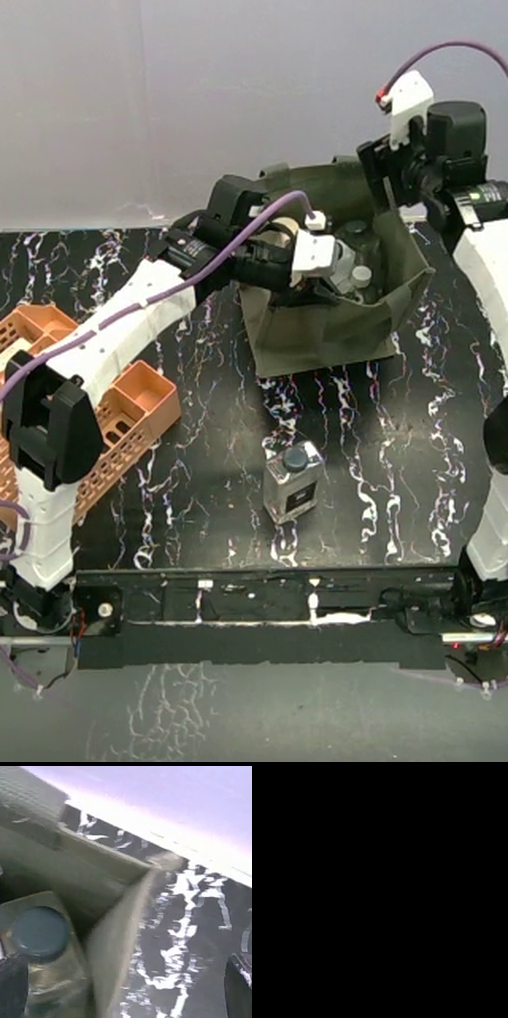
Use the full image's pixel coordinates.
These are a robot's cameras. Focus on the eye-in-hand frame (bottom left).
What's the minimum gripper opening that fits around the black cap located at column 41, row 944?
Answer: 0.036 meters
Tell me the distance from the camera to the black cap located at column 41, row 944.
Answer: 0.279 meters
